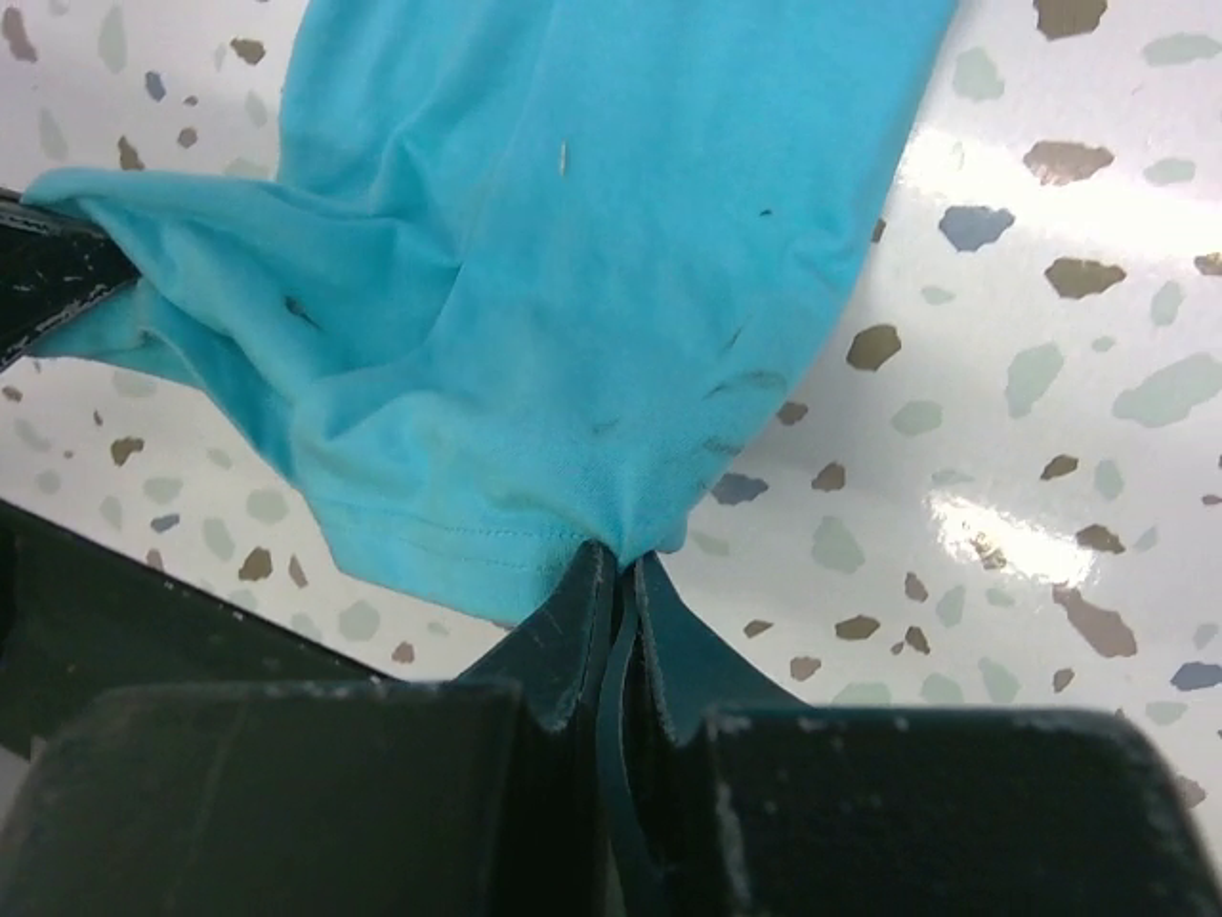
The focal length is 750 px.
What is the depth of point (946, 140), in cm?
20.4
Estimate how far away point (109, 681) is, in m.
0.34
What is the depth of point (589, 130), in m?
0.22
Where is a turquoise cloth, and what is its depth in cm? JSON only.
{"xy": [554, 247], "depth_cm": 22.9}
